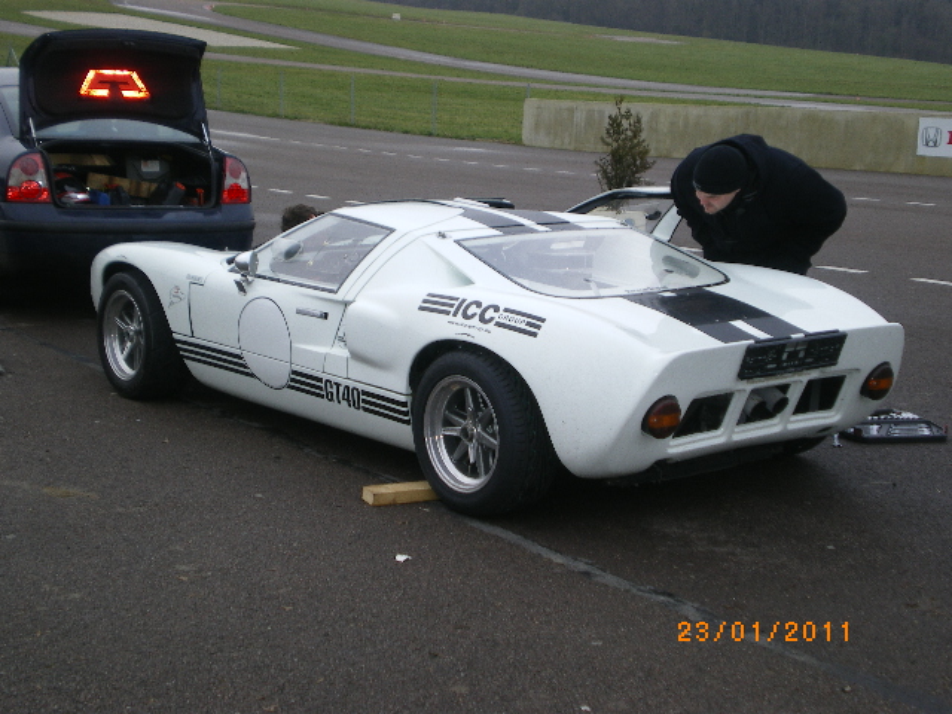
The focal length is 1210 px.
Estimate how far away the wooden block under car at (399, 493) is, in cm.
484.8
